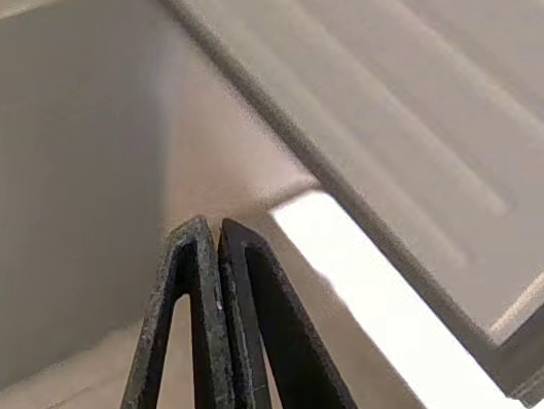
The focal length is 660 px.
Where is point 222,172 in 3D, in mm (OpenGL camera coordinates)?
(-99, 60, -1279)

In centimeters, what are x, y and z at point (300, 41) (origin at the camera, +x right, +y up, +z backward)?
(1.8, 11.5, -49.4)

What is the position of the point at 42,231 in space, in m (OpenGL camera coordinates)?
(-0.335, -0.037, -0.929)

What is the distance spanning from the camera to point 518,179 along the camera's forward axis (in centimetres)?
38.1

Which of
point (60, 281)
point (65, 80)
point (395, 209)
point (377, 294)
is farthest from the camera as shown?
point (377, 294)

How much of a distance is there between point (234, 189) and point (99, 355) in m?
0.43

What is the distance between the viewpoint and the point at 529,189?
0.38 metres

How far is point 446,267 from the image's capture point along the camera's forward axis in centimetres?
45.1

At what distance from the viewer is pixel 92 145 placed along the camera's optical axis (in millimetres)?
871

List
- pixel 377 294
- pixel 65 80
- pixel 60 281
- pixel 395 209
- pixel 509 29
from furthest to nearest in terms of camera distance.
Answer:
pixel 377 294, pixel 60 281, pixel 65 80, pixel 395 209, pixel 509 29

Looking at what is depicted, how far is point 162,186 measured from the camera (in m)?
1.05

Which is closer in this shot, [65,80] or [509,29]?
[509,29]

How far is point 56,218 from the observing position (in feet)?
3.04

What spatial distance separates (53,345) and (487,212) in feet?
3.22

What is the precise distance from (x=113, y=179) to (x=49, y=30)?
0.29 meters

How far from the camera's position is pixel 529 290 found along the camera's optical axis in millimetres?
401

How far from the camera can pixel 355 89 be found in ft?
1.52

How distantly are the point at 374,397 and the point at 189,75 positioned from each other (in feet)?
2.50

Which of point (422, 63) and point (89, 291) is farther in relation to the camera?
point (89, 291)

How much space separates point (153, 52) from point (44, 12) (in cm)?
16.9

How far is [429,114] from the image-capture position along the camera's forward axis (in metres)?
0.42

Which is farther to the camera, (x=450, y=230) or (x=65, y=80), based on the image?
(x=65, y=80)

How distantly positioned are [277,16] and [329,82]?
68mm
